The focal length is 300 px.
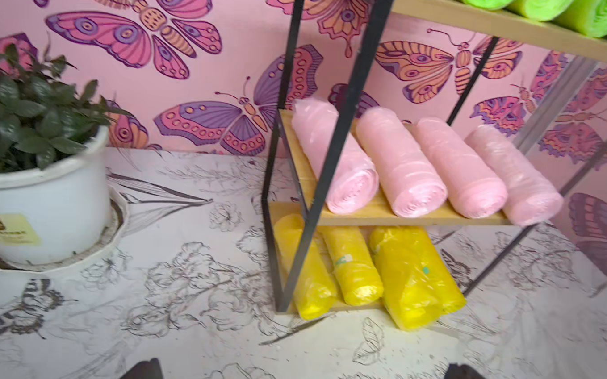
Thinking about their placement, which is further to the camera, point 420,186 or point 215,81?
point 215,81

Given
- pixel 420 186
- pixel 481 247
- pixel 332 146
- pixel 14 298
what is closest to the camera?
pixel 332 146

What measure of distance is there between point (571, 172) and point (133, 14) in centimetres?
96.3

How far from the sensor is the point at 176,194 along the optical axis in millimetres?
508

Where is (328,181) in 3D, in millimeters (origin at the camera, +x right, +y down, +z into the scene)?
(20, -5, 252)

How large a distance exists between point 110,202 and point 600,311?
32.80 inches

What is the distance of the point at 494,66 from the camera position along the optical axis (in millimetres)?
684

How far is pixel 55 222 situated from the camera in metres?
0.333

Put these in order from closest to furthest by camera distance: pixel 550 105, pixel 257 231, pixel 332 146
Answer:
pixel 332 146, pixel 257 231, pixel 550 105

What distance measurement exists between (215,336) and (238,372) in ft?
0.160

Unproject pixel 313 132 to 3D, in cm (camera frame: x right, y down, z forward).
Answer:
(1.0, -5.5, 32.1)

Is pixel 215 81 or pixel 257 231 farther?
pixel 215 81

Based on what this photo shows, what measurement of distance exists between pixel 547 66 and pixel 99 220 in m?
0.945

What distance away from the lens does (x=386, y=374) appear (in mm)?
357

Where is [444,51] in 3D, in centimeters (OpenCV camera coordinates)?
(28.9, -26.4, 63.6)

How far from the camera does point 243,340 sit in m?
0.351

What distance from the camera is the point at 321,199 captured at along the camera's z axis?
0.859 feet

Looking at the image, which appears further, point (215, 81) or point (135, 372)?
point (215, 81)

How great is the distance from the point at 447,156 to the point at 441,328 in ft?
0.789

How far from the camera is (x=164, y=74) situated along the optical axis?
54.0 centimetres

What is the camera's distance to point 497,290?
50.5cm

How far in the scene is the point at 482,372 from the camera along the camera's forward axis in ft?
1.270

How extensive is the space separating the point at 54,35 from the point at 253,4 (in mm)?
304
